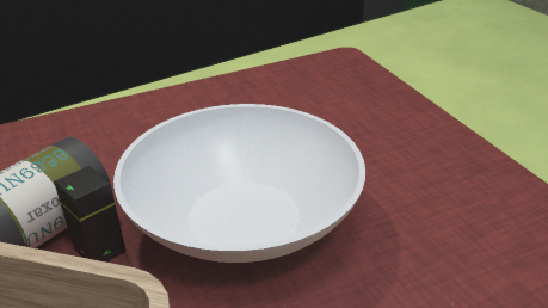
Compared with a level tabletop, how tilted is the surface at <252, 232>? around 0°
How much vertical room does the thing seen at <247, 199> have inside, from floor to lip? around 4.4 centimeters
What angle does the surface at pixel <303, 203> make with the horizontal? around 35°
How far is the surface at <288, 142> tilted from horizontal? around 48°
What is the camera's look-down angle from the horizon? around 34°
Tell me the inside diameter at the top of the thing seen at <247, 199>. around 16.1 centimeters
